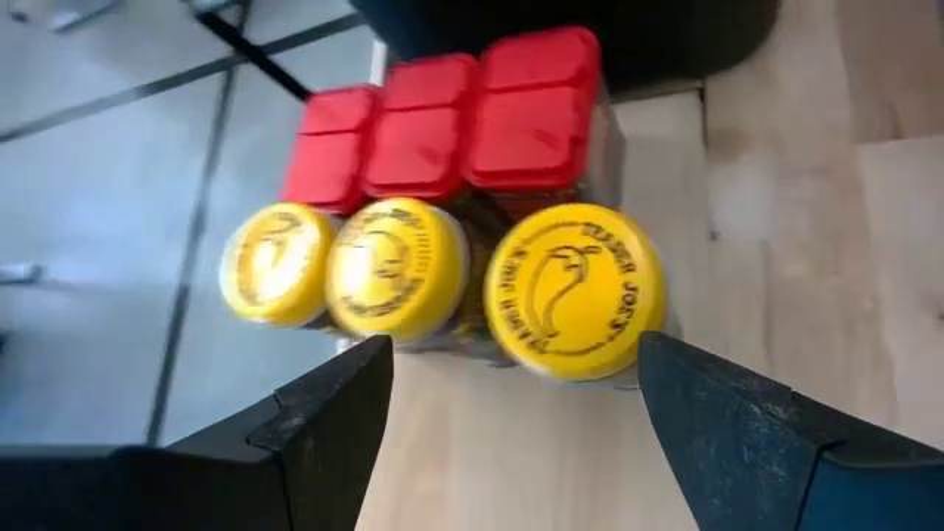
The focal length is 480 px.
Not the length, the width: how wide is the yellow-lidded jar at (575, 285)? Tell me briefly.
roughly 49 millimetres
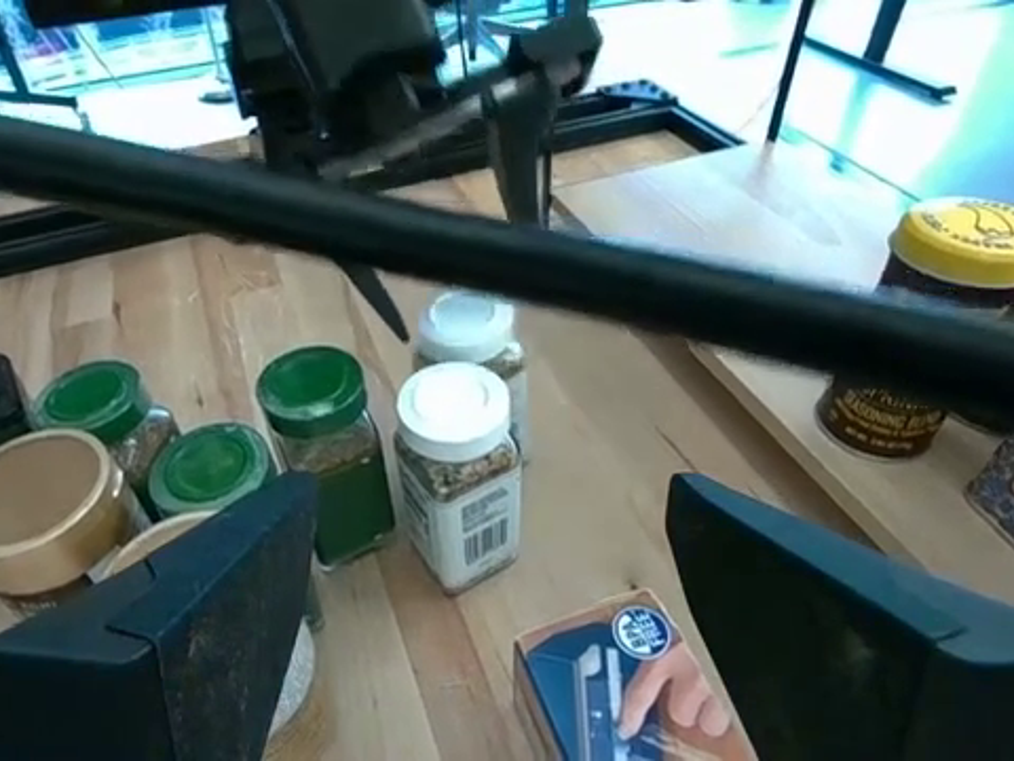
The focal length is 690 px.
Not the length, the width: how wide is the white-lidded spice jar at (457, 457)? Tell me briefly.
roughly 49 millimetres
